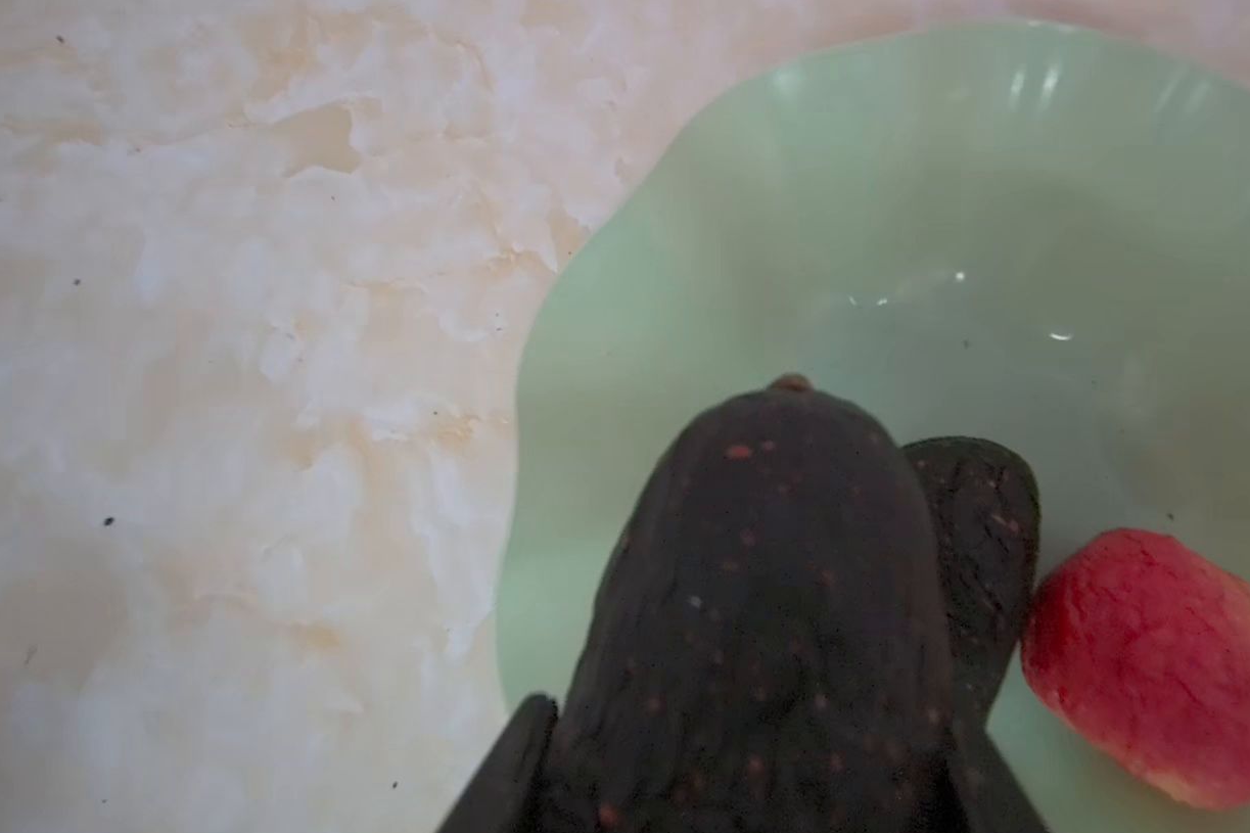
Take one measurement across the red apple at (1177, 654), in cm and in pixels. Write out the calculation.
True size ≈ 4.4 cm
Edge pixels: (1114, 759), (1227, 572)
Size in pixels = √((1227 - 1114)² + (759 - 572)²) = 218 px
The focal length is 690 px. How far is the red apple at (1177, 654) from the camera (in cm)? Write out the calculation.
Depth = focal length × true size / size in pixels = 690 × 4.4 / 218 = 13.9 cm
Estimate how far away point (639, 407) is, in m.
0.18
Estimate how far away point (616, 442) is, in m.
0.18
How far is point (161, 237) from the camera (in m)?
0.26
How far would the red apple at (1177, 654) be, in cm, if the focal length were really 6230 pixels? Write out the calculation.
Depth = focal length × true size / size in pixels = 6230 × 4.4 / 218 = 125.7 cm
